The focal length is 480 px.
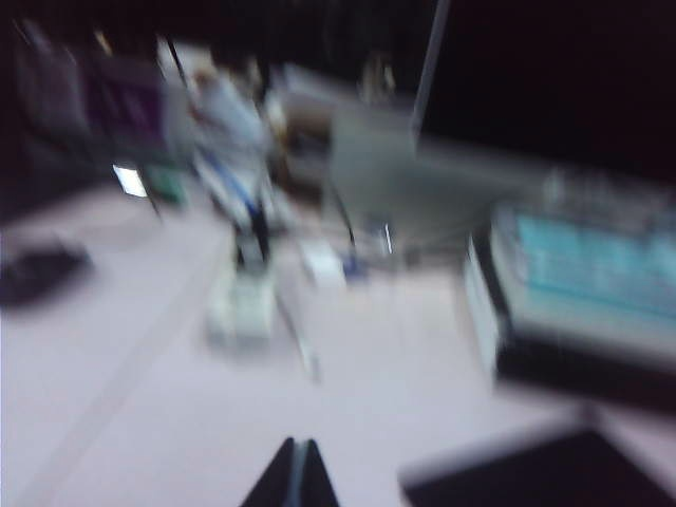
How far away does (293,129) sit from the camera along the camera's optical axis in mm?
734

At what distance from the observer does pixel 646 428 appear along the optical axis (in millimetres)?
445

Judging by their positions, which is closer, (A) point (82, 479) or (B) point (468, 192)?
(A) point (82, 479)

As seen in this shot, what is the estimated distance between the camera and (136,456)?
32.5 cm

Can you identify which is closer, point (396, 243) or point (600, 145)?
point (600, 145)

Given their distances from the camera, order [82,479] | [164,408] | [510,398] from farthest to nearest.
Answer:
1. [510,398]
2. [164,408]
3. [82,479]

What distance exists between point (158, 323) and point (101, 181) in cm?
35.3

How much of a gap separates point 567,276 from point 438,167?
0.25 metres

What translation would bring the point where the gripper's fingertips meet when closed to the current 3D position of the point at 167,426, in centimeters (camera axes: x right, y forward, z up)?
(-12.2, 25.6, -8.7)

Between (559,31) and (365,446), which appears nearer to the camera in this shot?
(365,446)

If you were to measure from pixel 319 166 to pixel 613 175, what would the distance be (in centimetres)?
41.2

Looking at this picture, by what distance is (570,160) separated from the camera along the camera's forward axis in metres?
0.47

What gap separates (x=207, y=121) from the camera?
0.77 metres

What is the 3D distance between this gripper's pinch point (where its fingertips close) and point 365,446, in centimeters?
29.4

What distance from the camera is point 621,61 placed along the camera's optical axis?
0.43m

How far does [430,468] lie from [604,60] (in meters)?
0.38

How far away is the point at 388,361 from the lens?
463 mm

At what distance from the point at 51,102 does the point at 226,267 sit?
1.302ft

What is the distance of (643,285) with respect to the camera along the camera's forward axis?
46.6 cm

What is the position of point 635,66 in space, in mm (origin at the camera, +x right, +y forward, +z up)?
(256, 428, 168)

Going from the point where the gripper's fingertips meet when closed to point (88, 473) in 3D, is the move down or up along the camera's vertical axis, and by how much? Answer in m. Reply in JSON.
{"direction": "down", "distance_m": 0.102}

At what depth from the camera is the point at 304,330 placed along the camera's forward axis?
1.582 ft

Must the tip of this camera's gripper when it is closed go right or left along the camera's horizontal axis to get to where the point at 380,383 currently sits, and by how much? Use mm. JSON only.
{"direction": "right", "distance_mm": 40}

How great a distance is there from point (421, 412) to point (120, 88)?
56.5 cm

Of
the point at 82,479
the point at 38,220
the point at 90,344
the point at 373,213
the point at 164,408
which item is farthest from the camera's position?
the point at 373,213

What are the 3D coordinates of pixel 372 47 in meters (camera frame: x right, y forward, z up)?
(0.040, 0.770, 0.333)

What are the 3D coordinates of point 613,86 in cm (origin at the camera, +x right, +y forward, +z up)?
(24.1, 43.7, 15.3)
